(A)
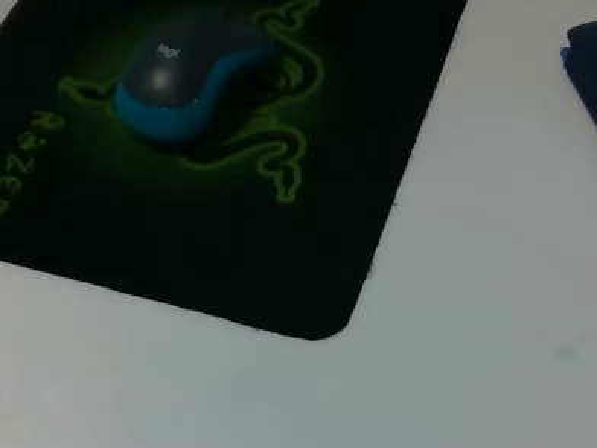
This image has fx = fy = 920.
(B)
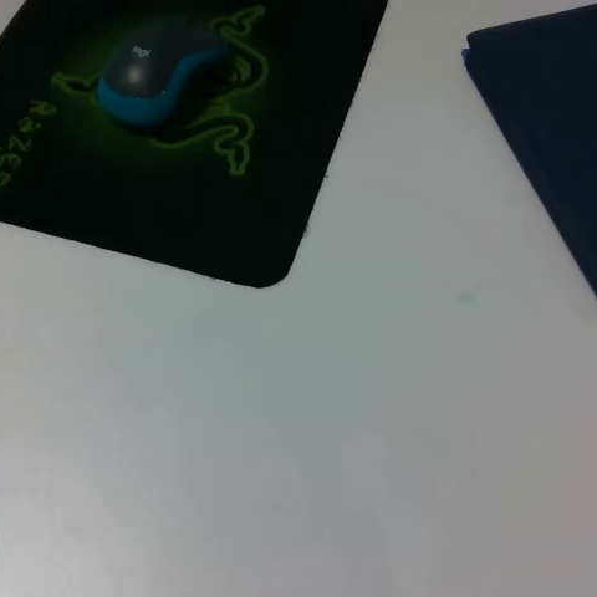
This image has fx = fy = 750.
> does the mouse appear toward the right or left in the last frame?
Left.
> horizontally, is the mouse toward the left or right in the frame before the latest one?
Left.
